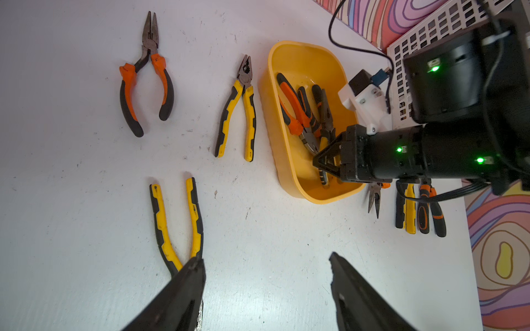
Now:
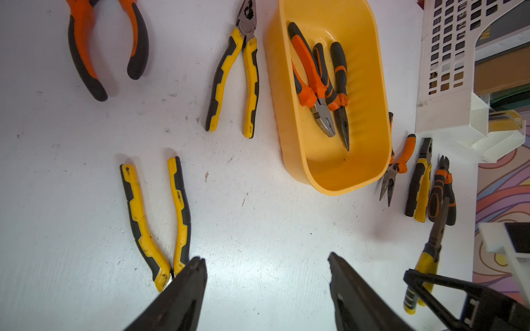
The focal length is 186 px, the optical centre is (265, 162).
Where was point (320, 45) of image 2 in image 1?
[302, 87]
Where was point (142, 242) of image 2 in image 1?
[165, 248]
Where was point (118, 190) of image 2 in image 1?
[146, 206]
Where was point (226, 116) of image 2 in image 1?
[230, 145]
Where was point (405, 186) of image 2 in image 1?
[392, 200]
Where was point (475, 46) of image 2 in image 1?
hidden
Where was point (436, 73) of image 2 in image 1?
[404, 102]
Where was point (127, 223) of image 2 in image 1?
[152, 233]
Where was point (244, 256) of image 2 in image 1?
[249, 264]
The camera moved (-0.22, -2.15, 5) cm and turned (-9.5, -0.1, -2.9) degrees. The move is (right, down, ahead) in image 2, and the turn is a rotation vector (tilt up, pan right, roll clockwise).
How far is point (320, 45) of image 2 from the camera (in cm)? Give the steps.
In image 1: (302, 87)
Lens distortion: small, but non-square pixels can throw off triangulation
Depth ≈ 27.6 cm
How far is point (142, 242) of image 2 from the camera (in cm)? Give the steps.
In image 1: (165, 248)
Lens distortion: small
Without the rotation = (165, 248) rotated by (9.5, 0.1, 2.9) degrees = (168, 208)
Parallax in y = 208 − 242 = -34 px
Pixels from centre = 208 − 162 = 46 px
Depth = (focal length × move down − pixels from centre × move ahead) / parallax = (186 × (-2.15) − 46 × 5) / (-34) = (-399.9 − 230) / (-34) = -629.9 / (-34) = 18.5 cm
